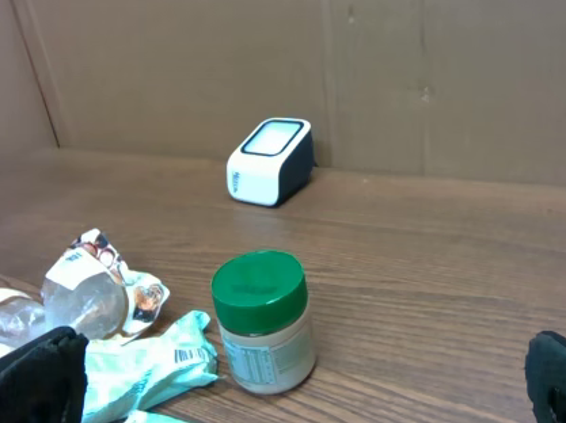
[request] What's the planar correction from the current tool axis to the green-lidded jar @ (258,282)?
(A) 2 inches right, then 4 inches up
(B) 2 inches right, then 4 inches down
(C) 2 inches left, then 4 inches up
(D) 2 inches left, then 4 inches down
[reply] (D) 2 inches left, then 4 inches down
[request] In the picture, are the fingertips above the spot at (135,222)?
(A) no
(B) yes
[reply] (A) no
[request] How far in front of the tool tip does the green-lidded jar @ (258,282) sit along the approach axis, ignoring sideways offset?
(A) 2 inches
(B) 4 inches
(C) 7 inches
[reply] (C) 7 inches
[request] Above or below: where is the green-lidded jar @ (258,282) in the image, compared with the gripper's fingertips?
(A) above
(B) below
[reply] (A) above
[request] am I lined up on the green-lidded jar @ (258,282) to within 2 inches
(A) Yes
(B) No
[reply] (B) No
